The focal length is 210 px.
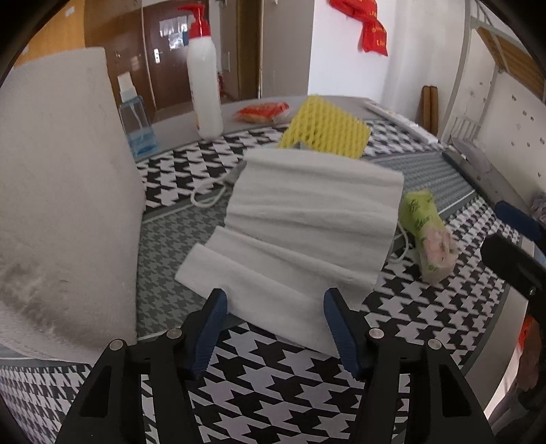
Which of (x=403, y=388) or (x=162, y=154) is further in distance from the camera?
(x=162, y=154)

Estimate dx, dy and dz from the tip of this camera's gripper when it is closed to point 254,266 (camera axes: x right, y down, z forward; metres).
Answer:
(-0.013, -0.016, 0.006)

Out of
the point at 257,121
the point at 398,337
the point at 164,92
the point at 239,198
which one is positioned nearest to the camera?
the point at 398,337

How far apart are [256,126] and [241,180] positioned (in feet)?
0.57

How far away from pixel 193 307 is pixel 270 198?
8.9 cm

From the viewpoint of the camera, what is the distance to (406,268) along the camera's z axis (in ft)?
0.47

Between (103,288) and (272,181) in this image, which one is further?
(272,181)

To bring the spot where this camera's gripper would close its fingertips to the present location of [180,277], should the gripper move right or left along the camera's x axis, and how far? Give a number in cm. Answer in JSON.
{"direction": "left", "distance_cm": 6.4}

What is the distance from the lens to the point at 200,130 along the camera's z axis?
9.55 inches

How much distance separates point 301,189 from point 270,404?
132 mm

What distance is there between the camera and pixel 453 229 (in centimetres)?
17.0

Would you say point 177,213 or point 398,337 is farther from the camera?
point 177,213

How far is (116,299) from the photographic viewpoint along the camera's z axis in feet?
0.31

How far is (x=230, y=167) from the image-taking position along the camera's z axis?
214mm

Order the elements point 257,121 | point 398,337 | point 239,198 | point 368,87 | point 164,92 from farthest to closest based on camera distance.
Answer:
1. point 164,92
2. point 368,87
3. point 257,121
4. point 239,198
5. point 398,337

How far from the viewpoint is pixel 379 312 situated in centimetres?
12.1

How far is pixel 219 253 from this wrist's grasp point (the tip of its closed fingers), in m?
0.04

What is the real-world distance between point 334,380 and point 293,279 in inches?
2.70

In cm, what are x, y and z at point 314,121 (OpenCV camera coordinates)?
(3.7, -10.7, 17.1)

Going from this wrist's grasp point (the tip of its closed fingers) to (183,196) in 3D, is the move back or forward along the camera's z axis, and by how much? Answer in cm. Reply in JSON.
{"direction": "forward", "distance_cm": 5.5}

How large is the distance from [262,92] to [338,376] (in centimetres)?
214.7

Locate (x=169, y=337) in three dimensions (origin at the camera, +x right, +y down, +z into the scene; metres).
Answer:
(-0.042, 0.040, 0.070)

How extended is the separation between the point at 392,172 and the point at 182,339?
0.15m

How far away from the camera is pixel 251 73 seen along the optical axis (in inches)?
78.87

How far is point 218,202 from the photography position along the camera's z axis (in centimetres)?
18.0

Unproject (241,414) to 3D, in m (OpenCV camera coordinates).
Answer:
(-0.018, 0.097, 0.084)

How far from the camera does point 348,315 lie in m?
0.09
